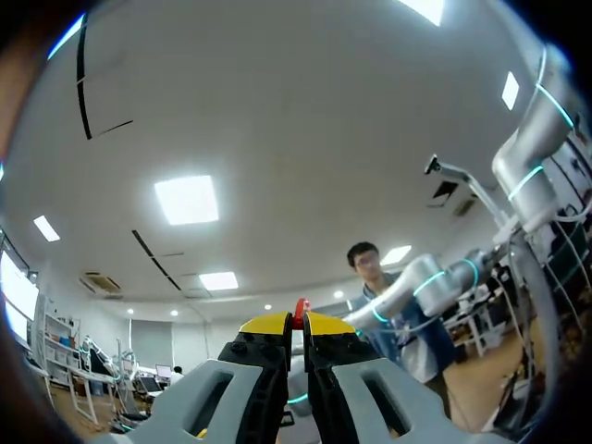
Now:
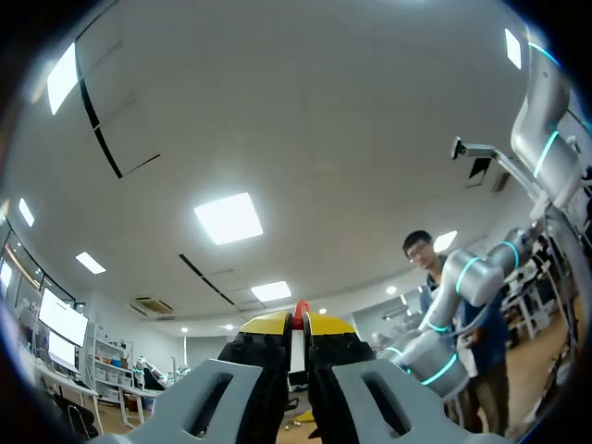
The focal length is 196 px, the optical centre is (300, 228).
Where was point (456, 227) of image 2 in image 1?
[410, 242]
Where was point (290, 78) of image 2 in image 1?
[281, 69]
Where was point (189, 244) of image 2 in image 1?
[143, 221]
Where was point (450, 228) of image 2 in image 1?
[403, 242]
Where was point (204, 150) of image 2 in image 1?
[177, 124]
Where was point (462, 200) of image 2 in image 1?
[422, 218]
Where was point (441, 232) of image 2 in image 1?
[394, 246]
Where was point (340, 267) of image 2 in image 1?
[290, 266]
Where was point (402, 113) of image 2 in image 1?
[381, 125]
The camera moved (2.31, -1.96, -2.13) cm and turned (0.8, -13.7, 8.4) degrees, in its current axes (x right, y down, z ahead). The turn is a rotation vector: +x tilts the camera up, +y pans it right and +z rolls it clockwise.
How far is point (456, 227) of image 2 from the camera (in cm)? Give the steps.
Same point in image 1: (410, 242)
Lens distortion: too large to triangulate
Estimated depth ≈ 326.4 cm
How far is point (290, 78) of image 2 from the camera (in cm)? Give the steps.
Same point in image 1: (281, 69)
Lens distortion: too large to triangulate
Estimated depth ≈ 108.9 cm
